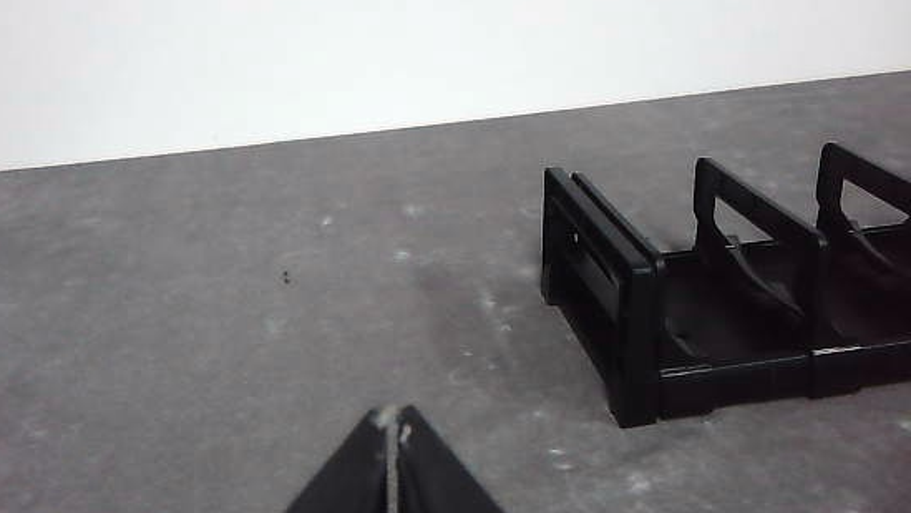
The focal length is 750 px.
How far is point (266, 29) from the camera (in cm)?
68.6
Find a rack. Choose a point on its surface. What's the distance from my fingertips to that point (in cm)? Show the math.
Where the fingertips would meet: at (398, 432), depth ≈ 12.3 cm
Rack: at (729, 291), depth ≈ 40.2 cm
Forward = object depth − fingertip depth = 40.2 − 12.3 = 27.9 cm
Right of the fingertips ≈ 17.8 cm
Down from the fingertips ≈ -0.9 cm
Straight-line distance = √(forward² + right² + down²) = √(27.9² + 17.8² + (-0.9)²) = 33.1 cm
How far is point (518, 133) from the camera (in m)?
0.693
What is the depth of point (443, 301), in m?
0.437
